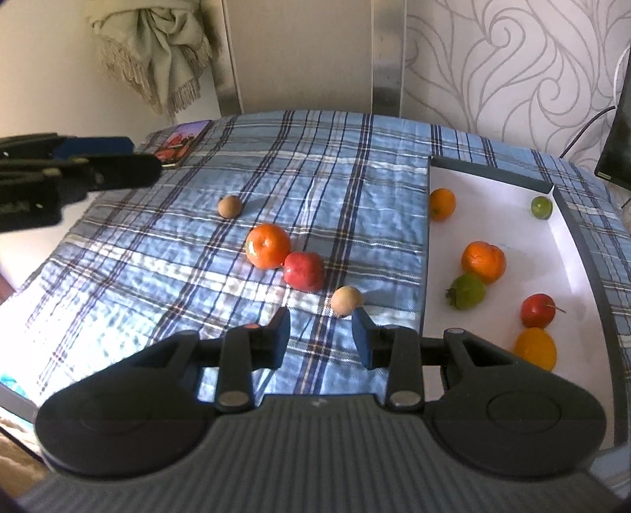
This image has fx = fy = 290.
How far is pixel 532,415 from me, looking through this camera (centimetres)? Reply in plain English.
The depth of pixel 532,415 is 4.1 centimetres.

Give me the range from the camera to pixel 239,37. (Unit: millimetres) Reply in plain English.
Along the camera's viewing axis, pixel 239,37 is 461 millimetres out.

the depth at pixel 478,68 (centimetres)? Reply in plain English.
The depth of pixel 478,68 is 42.8 centimetres.

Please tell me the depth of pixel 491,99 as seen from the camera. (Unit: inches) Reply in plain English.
From where the picture was taken, pixel 491,99 is about 18.1 inches away.

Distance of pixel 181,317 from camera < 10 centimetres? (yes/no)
No

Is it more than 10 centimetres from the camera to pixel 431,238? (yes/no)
Yes

